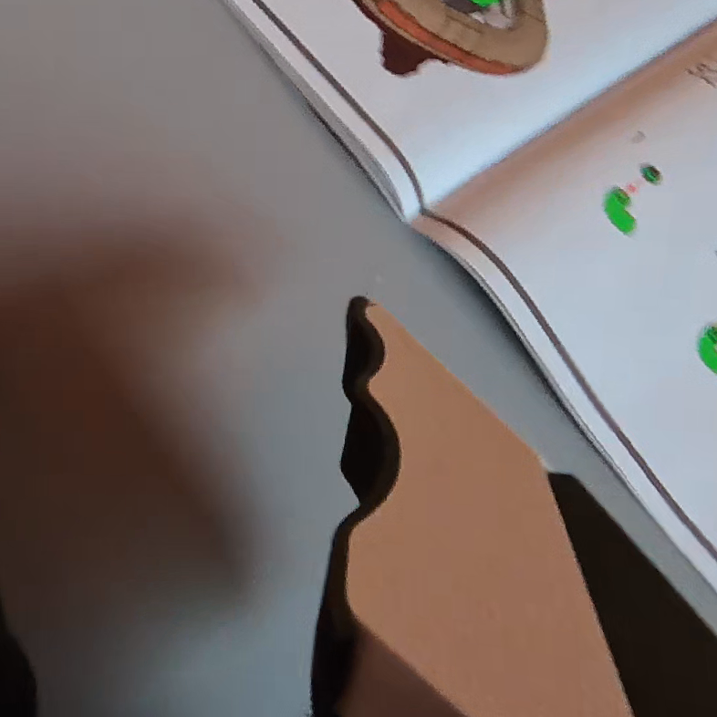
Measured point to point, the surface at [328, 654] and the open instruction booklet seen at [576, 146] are 0.173 meters apart.
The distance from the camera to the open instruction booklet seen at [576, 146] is 0.217 meters.
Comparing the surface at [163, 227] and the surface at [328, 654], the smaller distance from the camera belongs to the surface at [328, 654].
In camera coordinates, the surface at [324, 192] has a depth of 0.185 meters.
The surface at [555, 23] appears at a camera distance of 0.230 meters.
